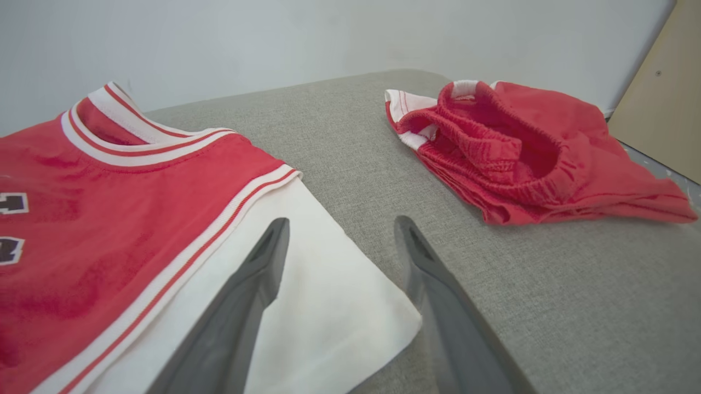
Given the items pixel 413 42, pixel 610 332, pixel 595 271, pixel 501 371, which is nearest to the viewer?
pixel 501 371

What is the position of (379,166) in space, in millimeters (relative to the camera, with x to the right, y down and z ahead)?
(22, -39, 204)

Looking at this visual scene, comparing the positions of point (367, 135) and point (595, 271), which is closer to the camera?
point (595, 271)

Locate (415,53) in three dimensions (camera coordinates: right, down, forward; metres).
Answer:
(0.132, -0.336, 0.542)

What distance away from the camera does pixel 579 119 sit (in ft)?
0.71

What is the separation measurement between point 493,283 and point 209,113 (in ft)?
0.98

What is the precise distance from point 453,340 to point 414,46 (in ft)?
1.99

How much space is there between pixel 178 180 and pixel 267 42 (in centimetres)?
39.4

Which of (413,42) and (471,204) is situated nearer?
(471,204)

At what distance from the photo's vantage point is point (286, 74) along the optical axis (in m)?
0.50

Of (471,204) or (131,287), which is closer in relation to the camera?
(131,287)

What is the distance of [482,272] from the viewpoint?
14.3cm

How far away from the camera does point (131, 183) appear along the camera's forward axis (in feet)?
0.58

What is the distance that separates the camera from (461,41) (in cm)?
55.1

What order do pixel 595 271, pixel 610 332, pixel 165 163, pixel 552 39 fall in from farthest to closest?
pixel 552 39, pixel 165 163, pixel 595 271, pixel 610 332

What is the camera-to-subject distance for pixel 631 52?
69.8 centimetres

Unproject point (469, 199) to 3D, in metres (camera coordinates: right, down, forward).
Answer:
(0.074, -0.012, 0.167)

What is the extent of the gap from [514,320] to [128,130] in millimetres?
289

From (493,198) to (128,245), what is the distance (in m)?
0.21

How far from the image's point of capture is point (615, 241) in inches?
6.24

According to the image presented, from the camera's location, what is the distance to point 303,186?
17.7 cm

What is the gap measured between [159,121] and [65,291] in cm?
20.1

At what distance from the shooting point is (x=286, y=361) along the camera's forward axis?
115 millimetres
